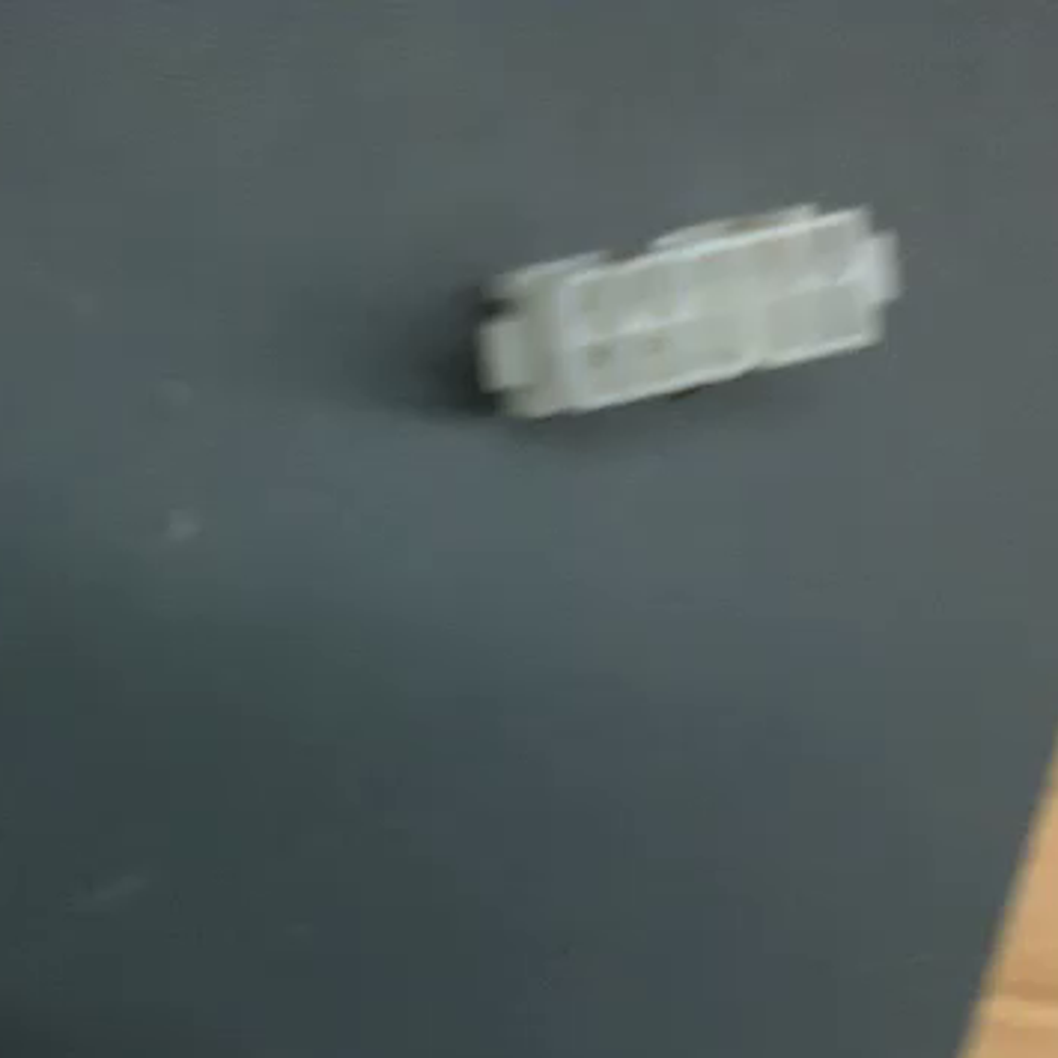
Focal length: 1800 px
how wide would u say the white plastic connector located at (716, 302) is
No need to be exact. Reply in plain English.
About 1 centimeter across.
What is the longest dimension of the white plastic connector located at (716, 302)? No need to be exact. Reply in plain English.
Probably 3 centimeters.
